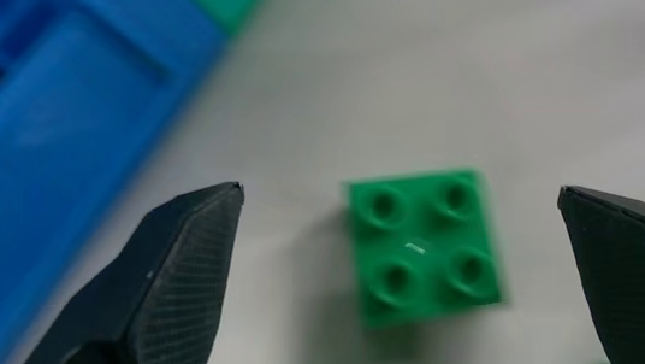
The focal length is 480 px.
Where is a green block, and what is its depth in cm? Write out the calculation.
Location: (426, 246)
Edge pixels: (412, 175), (433, 317)
Size in pixels = sqrt((433 - 412)**2 + (317 - 175)**2) = 144 px
Real size ~ 3.2 cm
Depth = focal length * real size / size in pixels = 480 * 3.2 / 144 = 10.7 cm
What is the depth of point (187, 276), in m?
0.070
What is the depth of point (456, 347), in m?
0.110
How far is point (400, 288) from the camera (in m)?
0.105
